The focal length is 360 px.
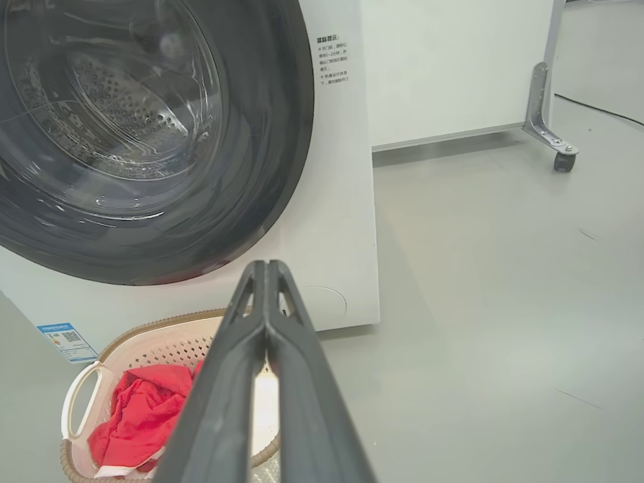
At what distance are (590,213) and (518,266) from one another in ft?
0.849

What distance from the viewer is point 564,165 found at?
0.993 meters

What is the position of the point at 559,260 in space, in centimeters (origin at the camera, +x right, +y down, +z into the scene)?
(46.2, 3.8, 73.7)

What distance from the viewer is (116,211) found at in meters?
0.456

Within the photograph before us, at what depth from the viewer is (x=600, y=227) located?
2.611 feet

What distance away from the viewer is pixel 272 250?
20.01 inches

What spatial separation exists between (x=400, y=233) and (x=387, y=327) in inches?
11.78

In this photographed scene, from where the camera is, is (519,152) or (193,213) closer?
(193,213)

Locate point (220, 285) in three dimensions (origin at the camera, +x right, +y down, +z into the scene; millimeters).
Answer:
(-156, 68, 531)

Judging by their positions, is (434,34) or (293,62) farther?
(434,34)

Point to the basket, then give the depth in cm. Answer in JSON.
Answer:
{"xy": [144, 346], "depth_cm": 52.4}

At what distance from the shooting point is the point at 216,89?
39.5 cm

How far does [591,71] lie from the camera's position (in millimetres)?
1612

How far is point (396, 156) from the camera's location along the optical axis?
1268 millimetres

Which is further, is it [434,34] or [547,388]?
[434,34]

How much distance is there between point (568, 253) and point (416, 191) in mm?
407

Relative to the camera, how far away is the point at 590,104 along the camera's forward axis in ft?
4.363

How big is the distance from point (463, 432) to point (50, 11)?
70.8 cm
